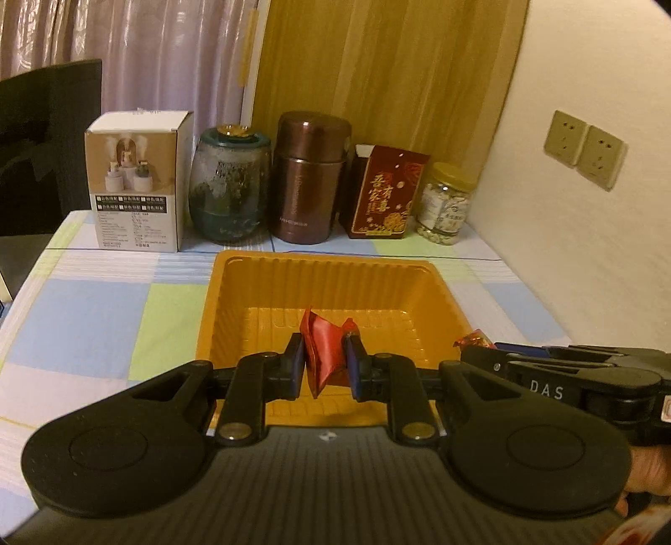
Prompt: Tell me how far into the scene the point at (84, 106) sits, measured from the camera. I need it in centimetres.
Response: around 49.0 centimetres

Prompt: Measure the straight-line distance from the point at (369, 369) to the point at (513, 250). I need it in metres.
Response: around 0.598 metres

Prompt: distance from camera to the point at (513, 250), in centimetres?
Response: around 56.8 centimetres

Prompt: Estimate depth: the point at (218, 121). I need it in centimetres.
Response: around 115.5 centimetres

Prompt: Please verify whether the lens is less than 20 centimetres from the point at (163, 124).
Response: no

